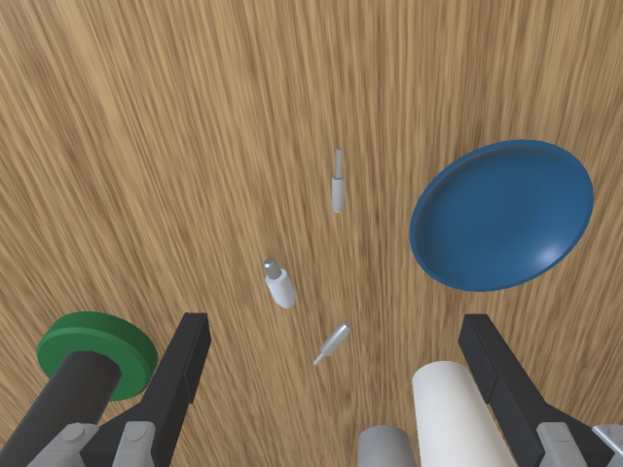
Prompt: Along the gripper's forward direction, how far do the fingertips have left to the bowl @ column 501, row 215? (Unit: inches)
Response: 4.6

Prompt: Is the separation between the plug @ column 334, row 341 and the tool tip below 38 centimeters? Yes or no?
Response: yes

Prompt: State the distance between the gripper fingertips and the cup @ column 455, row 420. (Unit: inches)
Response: 7.7

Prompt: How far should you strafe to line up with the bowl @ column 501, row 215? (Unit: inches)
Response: 4.4 to the right

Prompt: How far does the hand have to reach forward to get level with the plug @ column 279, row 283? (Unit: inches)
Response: 4.4

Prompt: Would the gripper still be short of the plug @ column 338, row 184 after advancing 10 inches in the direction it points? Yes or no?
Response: no

